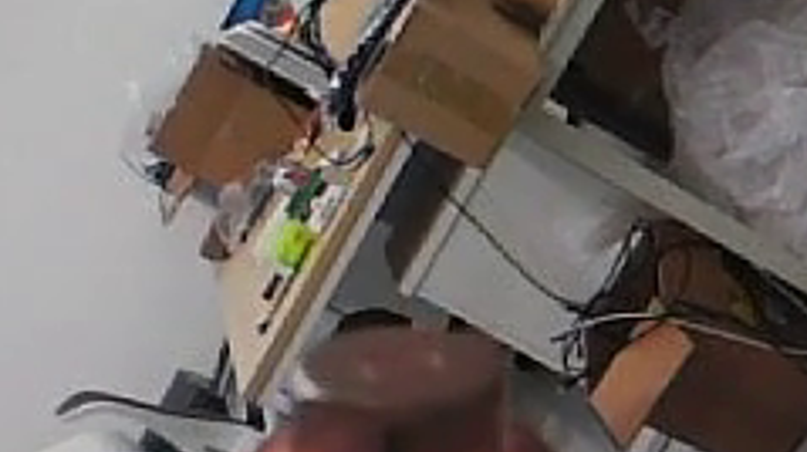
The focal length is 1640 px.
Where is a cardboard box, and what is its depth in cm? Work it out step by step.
Position in the image: (460, 65)
Edges: (417, 137), (495, 7)
Span in the image = sqrt((495 - 417)^2 + (137 - 7)^2) = 152 px
Physical span ≈ 21.3 cm
Distance from the camera = focal length * physical span / span in the image = 1640 * 21.3 / 152 = 229.8 cm
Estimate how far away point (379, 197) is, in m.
2.729
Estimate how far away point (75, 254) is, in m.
3.645
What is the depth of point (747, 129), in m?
2.543
